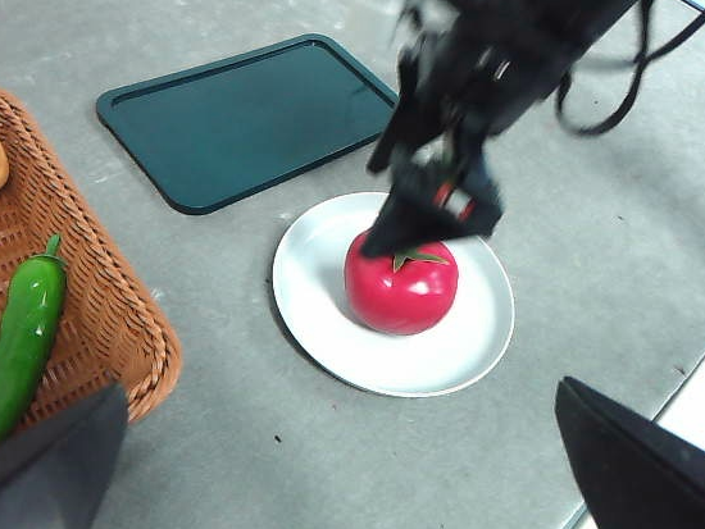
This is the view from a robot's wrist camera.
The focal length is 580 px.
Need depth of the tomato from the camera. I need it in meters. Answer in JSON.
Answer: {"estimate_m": 0.387}
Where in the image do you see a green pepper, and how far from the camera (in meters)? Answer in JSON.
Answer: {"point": [13, 346], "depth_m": 0.336}
